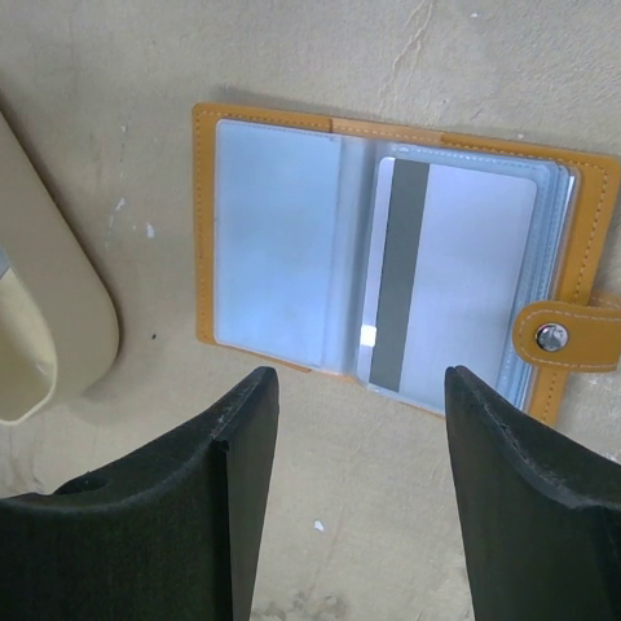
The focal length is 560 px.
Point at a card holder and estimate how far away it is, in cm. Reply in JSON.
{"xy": [391, 238], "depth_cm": 19.7}
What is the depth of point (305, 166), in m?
0.206
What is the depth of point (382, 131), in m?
0.194
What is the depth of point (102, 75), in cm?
25.3
